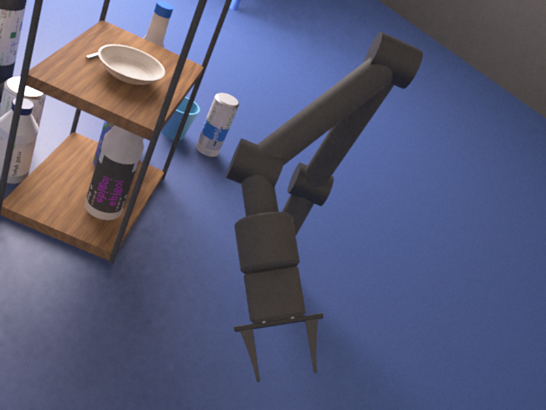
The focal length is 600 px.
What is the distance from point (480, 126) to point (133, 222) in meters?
1.613

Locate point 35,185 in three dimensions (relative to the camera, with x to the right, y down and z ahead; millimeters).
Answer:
(-388, -32, 982)

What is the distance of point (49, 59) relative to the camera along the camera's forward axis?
845 millimetres

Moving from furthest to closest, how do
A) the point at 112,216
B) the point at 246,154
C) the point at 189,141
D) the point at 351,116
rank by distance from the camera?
the point at 189,141, the point at 112,216, the point at 351,116, the point at 246,154

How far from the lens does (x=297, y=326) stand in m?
0.998

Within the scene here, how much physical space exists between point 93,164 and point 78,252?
0.684 ft

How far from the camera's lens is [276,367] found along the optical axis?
0.911 metres

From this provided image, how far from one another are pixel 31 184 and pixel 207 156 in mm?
407

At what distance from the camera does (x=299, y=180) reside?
972mm

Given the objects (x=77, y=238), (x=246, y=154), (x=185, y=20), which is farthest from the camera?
(x=185, y=20)

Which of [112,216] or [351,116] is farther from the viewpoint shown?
[112,216]

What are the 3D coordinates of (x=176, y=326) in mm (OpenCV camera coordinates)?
(-143, 181, 893)

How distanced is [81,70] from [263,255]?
39.0 cm

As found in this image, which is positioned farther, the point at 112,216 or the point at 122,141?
the point at 112,216

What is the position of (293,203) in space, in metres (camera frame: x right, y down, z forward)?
(0.035, -0.002, 1.008)

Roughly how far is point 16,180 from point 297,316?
55.5cm

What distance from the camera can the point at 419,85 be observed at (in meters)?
2.317

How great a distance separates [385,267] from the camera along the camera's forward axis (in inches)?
48.89

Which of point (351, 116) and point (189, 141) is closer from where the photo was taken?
point (351, 116)

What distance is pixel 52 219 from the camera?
93.8 cm

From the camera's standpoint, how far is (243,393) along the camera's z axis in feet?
2.782

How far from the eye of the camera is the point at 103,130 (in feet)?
3.412

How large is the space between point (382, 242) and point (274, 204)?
2.022ft
